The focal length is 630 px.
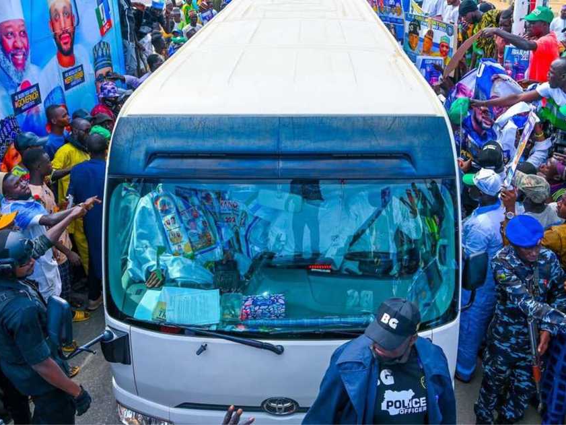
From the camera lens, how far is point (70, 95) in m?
9.24

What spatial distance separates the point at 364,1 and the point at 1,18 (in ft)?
15.6

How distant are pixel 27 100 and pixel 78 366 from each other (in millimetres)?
3634

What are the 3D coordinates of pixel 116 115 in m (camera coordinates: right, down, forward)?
(-2.27, -1.32, 8.67)

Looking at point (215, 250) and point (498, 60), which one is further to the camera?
point (498, 60)

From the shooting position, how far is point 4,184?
5.21m

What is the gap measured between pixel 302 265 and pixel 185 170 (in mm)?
861

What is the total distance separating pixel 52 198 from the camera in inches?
238

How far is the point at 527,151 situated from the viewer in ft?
22.8

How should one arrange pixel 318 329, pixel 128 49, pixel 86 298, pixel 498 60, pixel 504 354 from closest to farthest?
pixel 318 329 < pixel 504 354 < pixel 86 298 < pixel 498 60 < pixel 128 49

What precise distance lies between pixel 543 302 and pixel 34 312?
323 centimetres

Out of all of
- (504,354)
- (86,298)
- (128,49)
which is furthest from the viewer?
(128,49)

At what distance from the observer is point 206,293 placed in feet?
11.9

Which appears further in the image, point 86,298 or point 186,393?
point 86,298

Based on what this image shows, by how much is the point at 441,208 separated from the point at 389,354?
1.05 metres

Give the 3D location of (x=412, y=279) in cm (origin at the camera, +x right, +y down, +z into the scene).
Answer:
(74, 38, 365)

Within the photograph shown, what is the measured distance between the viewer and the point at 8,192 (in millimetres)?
5221

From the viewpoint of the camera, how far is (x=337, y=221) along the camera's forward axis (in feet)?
11.9

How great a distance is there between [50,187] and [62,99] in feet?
8.59

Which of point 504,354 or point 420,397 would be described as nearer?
point 420,397

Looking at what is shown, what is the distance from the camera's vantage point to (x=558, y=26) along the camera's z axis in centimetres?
1345

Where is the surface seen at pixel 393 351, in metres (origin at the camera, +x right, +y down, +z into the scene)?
(0.51, 0.64, 2.92)

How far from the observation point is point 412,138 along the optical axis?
11.6ft
